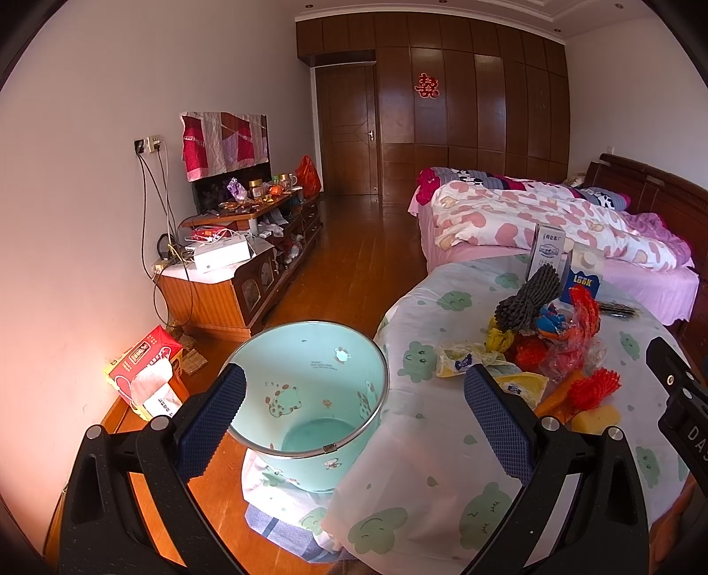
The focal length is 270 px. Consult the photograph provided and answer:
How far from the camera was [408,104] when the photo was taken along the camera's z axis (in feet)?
8.930

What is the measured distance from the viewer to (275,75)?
82.73 inches

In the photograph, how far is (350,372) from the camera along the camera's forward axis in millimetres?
422

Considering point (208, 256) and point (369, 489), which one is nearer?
point (369, 489)

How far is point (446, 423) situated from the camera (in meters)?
0.234

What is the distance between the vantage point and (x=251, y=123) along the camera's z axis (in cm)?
150.3

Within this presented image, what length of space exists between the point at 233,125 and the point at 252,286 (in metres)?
1.014

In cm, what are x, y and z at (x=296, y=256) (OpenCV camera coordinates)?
(-39.1, -22.9, 180.1)

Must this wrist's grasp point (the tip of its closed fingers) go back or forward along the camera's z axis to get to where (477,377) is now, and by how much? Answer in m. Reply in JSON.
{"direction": "back", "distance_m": 0.037}

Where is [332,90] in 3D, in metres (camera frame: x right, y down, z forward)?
(-0.319, -2.897, 3.178)

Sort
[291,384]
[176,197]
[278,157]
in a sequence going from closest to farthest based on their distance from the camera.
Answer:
[291,384]
[176,197]
[278,157]

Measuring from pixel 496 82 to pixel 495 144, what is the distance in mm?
868

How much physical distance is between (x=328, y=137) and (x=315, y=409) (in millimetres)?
4010

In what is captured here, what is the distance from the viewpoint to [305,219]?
6.568 feet

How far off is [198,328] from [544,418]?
147.3 cm

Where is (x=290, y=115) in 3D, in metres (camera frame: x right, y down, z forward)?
(-0.746, -2.055, 2.669)

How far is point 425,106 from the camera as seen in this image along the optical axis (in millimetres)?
2692

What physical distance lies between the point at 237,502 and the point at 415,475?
2.450 feet

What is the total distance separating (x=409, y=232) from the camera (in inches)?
99.66

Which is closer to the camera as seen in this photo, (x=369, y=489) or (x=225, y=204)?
(x=369, y=489)

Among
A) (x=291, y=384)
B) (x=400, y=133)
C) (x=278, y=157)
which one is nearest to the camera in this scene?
(x=291, y=384)

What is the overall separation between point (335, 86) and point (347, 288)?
10.786 ft

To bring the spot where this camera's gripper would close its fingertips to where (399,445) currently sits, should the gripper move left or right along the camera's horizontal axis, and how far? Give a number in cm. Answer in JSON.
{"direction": "right", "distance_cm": 4.4}

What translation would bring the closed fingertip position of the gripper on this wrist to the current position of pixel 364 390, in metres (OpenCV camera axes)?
(0.016, 0.123, 0.282)

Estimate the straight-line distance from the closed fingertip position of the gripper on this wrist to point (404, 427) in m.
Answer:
0.156

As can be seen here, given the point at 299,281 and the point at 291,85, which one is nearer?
the point at 299,281

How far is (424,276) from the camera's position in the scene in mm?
1782
